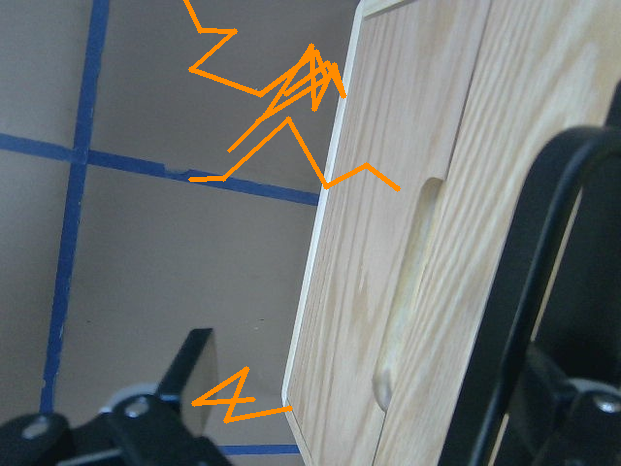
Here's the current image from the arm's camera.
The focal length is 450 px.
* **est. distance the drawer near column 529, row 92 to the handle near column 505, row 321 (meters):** 0.093
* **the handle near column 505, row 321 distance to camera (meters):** 0.122
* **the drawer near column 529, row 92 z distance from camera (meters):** 0.168
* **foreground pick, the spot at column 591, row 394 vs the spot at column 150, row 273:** spot at column 591, row 394
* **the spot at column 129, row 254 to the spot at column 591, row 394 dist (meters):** 0.303
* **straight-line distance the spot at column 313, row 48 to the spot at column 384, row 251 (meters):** 0.168
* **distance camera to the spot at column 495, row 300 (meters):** 0.128
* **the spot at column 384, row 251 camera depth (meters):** 0.255
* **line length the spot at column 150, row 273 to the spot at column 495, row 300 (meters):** 0.274
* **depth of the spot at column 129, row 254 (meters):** 0.331
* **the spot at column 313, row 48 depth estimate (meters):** 0.331
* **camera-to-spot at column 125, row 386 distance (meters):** 0.356
